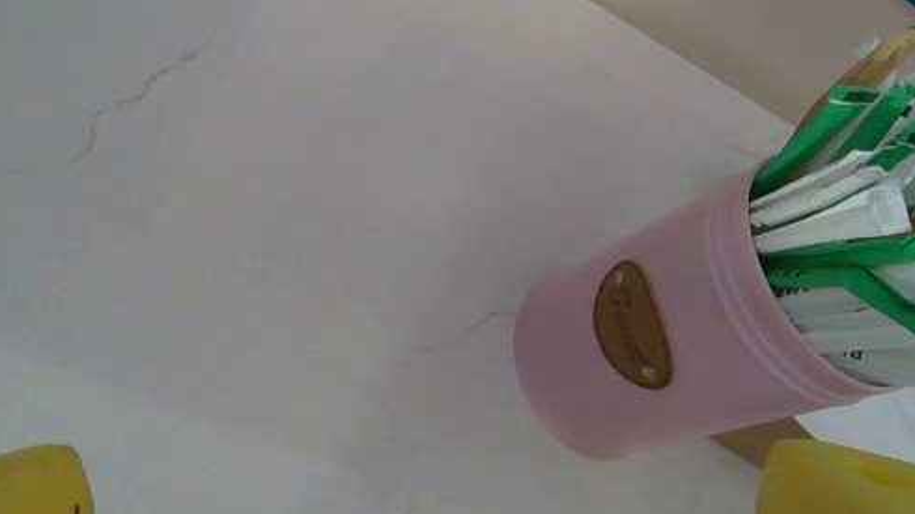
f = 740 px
Suppose the picture is rotated 180 degrees. Which side of the gripper would the pink cup then be on, left or right?
Options: left | right
left
Measuring x from the photo's centre, increasing to the right, is the pink cup's horizontal error positive or negative?
Options: positive | negative
positive
